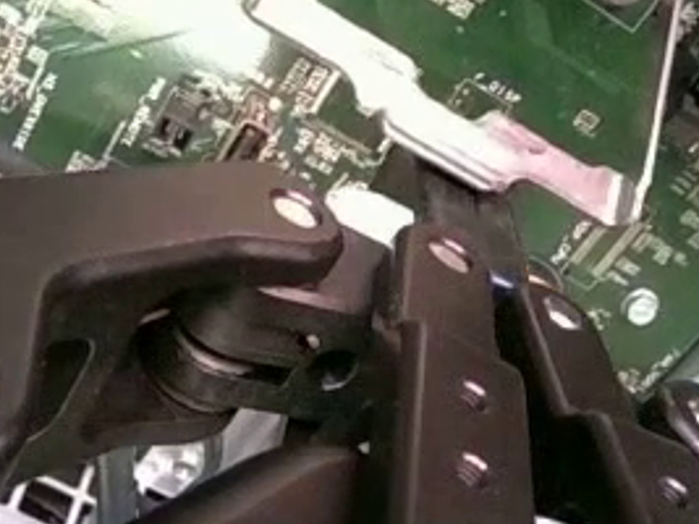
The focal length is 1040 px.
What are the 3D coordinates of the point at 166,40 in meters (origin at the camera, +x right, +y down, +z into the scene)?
(-0.034, -0.041, 0.192)

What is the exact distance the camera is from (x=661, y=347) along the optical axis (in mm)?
222

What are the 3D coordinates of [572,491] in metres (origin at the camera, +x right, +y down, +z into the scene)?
(0.021, 0.022, 0.100)

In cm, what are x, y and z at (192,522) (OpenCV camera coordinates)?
(-1.1, 1.8, 7.4)

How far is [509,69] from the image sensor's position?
0.631 feet

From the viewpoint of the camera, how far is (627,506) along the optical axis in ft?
0.297

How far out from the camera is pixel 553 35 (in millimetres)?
189

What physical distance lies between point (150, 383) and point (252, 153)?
0.085 m

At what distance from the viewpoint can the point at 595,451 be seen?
0.099m

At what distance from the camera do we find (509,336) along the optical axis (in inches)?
4.93

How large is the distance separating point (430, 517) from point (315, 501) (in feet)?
0.035

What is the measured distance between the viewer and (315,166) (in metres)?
0.203

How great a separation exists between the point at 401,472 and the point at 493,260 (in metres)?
0.062

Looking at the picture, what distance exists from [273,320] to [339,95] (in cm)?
9.3

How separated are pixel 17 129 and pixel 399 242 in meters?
0.106

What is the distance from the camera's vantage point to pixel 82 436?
0.100 meters

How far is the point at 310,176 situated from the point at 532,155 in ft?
0.166

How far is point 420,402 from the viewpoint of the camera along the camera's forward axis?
0.291ft
